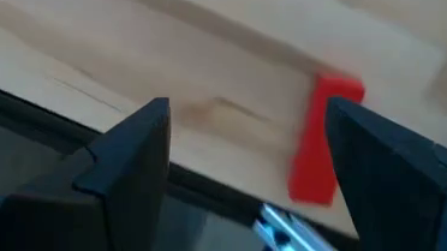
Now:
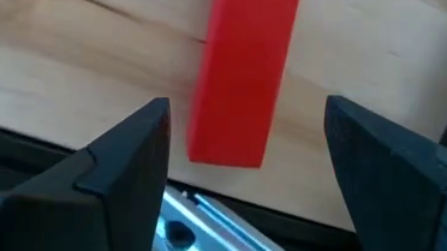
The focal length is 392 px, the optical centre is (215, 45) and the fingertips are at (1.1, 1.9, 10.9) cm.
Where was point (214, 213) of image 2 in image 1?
[301, 227]
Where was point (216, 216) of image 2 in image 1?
[302, 230]
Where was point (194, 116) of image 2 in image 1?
[292, 172]
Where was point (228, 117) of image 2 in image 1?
[313, 177]
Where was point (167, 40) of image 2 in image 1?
[280, 133]
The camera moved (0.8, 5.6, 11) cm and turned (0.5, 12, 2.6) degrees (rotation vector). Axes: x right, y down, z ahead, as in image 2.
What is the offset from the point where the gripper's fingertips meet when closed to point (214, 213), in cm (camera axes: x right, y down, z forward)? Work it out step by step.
Same point in image 1: (301, 227)
Lens distortion: small, but there's too little parallax to triangulate reliably
Depth by eye: about 14.0 cm
Right of the camera = (x - centre x) * depth / focal length = (214 - 215) * 14.0 / 392 = 0.0 cm
Down from the camera = (y - centre y) * depth / focal length = (213 - 45) * 14.0 / 392 = 6.0 cm
Offset = (right, down, depth) - fingertips = (0.0, 6.0, 14.0) - (1.1, 1.9, 10.9) = (-1.1, 4.1, 3.1) cm
Between the fingers? no
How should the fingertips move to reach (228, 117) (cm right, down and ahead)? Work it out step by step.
Same point in image 1: (313, 177)
Lens distortion: small
Corrected for the turn = (313, 177) rotated by (-0.5, -12, -2.6) degrees = (235, 174)
Disparity in y = 174 - 117 = 57 px
Pixels from centre = 174 - 45 = 129 px
Depth = (focal length * move down - pixels from centre * move ahead) / disparity = (392 * 5.6 - 129 * 11) / 57 = (2195.2 - 1419) / 57 = 776.2 / 57 = 13.6 cm
Right of the camera = (x - centre x) * depth / focal length = (228 - 215) * 13.6 / 392 = 0.5 cm
Down from the camera = (y - centre y) * depth / focal length = (117 - 45) * 13.6 / 392 = 2.5 cm
Offset = (right, down, depth) - fingertips = (0.5, 2.5, 13.6) - (1.1, 1.9, 10.9) = (-0.6, 0.6, 2.7) cm
Between the fingers? no
